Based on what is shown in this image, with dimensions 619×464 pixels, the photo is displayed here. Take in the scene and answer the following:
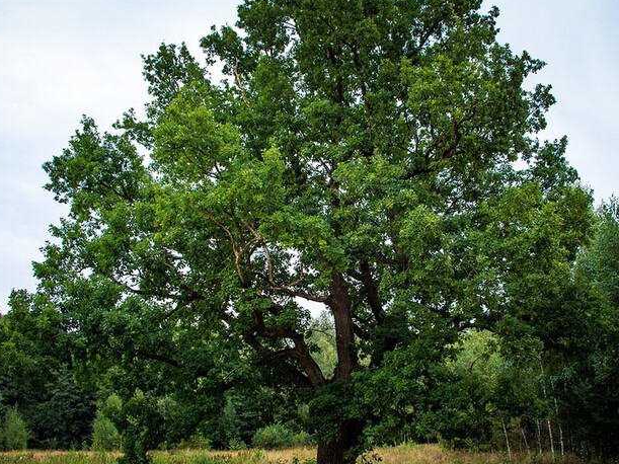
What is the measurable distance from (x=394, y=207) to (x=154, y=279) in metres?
6.62

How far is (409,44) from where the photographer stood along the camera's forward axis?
1407 cm

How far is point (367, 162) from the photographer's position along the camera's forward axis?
12035 millimetres

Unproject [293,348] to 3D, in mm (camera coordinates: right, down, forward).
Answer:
(-486, 3497, 13853)

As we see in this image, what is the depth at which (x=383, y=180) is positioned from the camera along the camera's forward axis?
1056 centimetres

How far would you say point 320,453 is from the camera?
13416 mm

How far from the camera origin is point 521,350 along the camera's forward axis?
1004 cm

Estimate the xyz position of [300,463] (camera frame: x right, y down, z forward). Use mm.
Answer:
(-411, 10572, 21039)

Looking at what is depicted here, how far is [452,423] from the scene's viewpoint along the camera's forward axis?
9.82 meters

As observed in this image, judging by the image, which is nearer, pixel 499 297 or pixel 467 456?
pixel 499 297

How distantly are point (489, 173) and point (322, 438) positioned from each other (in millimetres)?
8536

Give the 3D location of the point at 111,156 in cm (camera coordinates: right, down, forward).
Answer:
(-580, -223, 1342)

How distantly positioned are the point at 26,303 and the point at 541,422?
95.1ft

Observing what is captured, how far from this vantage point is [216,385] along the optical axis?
37.5 feet

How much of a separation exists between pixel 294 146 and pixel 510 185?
236 inches

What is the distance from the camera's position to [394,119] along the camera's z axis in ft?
42.8

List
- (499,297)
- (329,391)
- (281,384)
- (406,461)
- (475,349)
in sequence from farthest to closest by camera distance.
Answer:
(475,349) > (406,461) > (281,384) > (329,391) > (499,297)

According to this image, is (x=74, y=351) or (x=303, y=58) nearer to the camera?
(x=74, y=351)

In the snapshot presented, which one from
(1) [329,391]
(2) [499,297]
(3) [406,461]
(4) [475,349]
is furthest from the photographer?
(4) [475,349]

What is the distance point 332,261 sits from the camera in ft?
35.5

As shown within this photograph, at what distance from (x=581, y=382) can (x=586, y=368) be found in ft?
6.00

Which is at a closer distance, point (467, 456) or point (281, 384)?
point (281, 384)

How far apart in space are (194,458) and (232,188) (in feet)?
48.2
